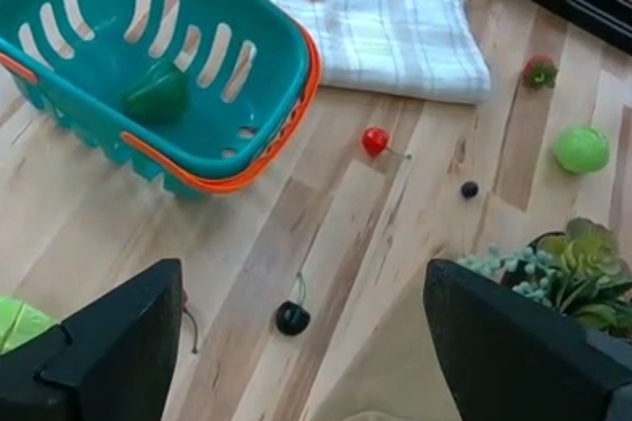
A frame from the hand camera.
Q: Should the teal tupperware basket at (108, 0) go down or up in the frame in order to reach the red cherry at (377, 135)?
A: Down.
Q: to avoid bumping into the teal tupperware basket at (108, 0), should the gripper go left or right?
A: Right.
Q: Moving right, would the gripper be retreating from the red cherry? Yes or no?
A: No.
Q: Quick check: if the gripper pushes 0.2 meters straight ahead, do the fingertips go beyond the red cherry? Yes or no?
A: No.
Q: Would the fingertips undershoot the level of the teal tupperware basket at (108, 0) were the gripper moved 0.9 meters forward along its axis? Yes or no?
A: No.
